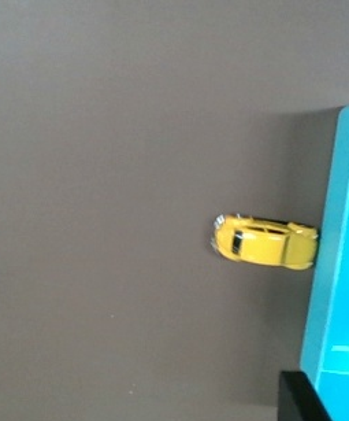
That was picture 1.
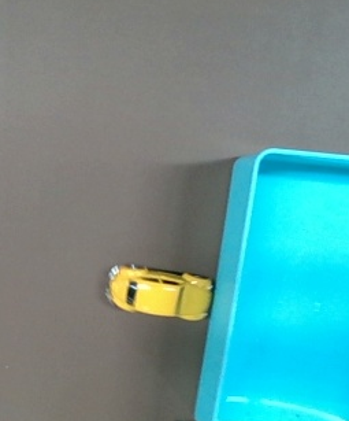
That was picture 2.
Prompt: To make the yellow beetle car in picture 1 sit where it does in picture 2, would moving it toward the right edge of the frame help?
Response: no

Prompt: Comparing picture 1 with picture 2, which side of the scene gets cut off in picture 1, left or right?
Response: right

